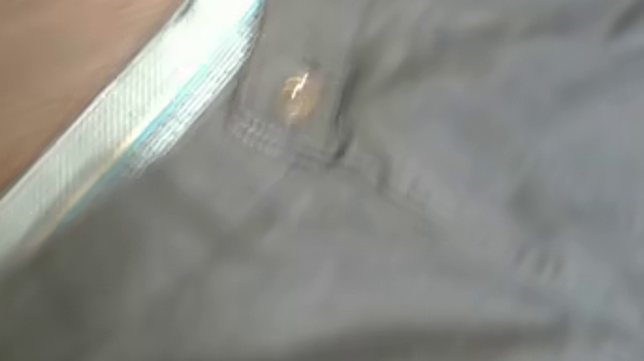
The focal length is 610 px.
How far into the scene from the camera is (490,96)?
25.7 cm

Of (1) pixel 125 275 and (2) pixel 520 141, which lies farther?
(2) pixel 520 141

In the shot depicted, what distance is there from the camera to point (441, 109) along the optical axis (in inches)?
9.86

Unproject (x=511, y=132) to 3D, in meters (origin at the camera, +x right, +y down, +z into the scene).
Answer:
(0.075, -0.019, 0.259)

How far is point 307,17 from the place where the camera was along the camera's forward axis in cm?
23.6

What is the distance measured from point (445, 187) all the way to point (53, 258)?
150 mm

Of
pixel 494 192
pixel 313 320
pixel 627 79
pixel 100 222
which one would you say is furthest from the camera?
pixel 627 79

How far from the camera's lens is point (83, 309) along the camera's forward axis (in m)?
0.20

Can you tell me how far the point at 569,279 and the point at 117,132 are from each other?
189 millimetres

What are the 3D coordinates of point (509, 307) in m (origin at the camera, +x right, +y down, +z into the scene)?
(0.074, 0.051, 0.254)

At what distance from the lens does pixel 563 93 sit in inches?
10.54

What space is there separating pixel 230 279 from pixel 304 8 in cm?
10.6

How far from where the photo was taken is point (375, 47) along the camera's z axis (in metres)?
0.24

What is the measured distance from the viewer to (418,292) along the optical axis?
0.24 metres

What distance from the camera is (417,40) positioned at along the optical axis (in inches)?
9.80

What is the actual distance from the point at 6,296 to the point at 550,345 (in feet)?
0.69

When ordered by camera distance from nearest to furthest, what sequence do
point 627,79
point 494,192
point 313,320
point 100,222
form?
point 100,222
point 313,320
point 494,192
point 627,79

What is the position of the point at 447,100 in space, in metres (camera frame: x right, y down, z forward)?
(0.048, -0.031, 0.251)

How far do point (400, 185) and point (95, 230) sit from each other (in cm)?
11.6

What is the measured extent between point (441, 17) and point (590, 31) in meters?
0.07

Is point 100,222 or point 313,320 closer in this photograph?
point 100,222

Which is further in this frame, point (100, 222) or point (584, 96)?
point (584, 96)

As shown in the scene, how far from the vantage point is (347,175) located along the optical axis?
0.24 meters
